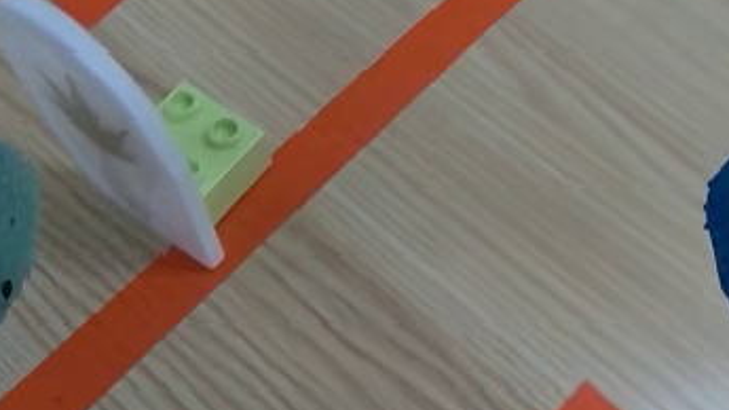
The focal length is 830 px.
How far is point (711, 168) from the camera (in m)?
0.262
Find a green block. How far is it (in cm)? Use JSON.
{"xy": [229, 153], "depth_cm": 24.6}
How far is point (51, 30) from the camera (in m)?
0.181
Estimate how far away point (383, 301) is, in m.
0.238
